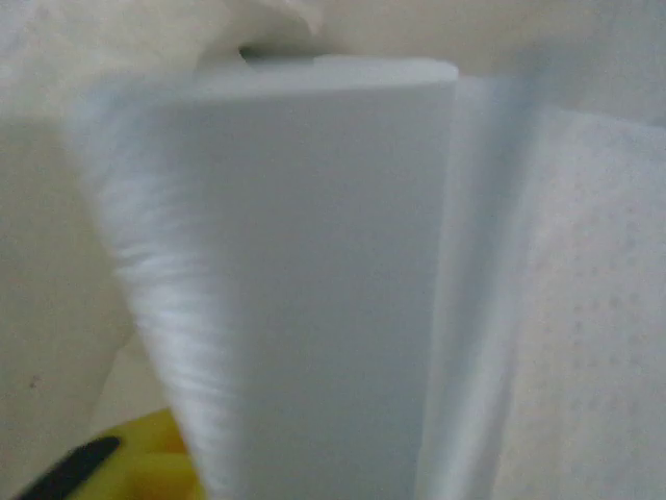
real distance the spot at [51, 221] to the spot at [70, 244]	0.3 in
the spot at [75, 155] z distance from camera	4.1 in
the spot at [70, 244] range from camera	4.3 in
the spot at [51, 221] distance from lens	4.1 in
